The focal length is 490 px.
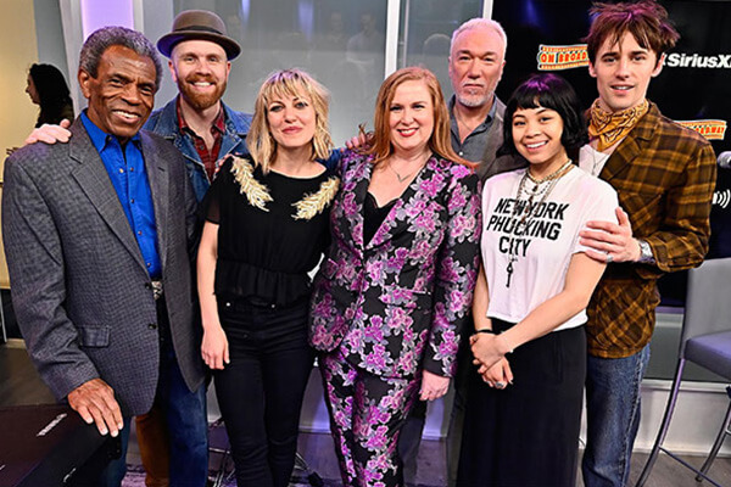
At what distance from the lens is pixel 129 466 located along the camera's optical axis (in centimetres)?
238

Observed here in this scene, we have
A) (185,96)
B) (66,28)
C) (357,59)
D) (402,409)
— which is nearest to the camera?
(402,409)

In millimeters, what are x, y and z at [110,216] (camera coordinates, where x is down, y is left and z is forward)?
(-77, 717, 1368)

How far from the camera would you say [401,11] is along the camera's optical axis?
2.80m

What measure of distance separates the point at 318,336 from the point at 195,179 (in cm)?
81

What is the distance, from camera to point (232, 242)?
158cm

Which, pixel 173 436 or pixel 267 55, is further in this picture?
pixel 267 55

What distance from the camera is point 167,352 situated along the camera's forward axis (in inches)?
66.9

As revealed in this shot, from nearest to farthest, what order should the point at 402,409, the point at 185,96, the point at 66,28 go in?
the point at 402,409 → the point at 185,96 → the point at 66,28

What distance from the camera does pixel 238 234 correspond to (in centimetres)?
157

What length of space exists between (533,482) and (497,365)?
370 mm

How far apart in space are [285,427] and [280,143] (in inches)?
38.1

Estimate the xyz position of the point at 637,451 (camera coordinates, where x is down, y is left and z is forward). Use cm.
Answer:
(114, -149, 267)

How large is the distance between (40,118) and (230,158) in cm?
247

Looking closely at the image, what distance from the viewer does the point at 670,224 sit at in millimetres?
1545

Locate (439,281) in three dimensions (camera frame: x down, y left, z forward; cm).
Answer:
(12, -23, 155)

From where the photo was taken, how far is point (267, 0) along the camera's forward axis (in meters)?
2.99

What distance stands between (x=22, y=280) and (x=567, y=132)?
1574 millimetres

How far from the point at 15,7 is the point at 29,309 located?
401cm

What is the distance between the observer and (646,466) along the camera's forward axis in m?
2.30

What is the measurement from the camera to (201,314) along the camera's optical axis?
1.63 metres

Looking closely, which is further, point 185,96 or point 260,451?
point 185,96

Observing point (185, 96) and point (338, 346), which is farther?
point (185, 96)
